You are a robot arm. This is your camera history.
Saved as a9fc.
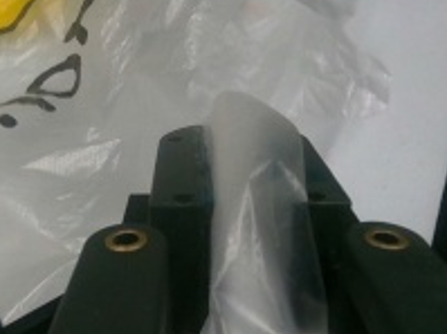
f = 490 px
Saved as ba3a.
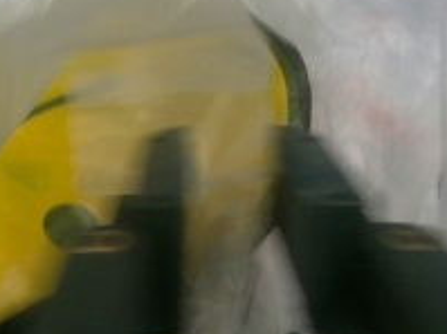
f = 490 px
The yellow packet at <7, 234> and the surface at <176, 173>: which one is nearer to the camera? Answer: the surface at <176, 173>
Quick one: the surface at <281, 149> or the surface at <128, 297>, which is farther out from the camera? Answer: the surface at <281, 149>
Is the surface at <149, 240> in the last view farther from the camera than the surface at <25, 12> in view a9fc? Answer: no
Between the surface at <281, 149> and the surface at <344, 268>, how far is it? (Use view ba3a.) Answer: 3.0 cm
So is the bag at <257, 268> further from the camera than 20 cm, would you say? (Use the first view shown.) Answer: no
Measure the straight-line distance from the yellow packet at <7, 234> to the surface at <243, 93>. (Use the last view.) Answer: 6.8 cm
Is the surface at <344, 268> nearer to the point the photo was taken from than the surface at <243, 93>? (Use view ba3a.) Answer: yes
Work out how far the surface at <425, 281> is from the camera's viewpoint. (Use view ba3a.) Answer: 6.8 cm
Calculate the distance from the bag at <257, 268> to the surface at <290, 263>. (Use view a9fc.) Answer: 0.6 cm
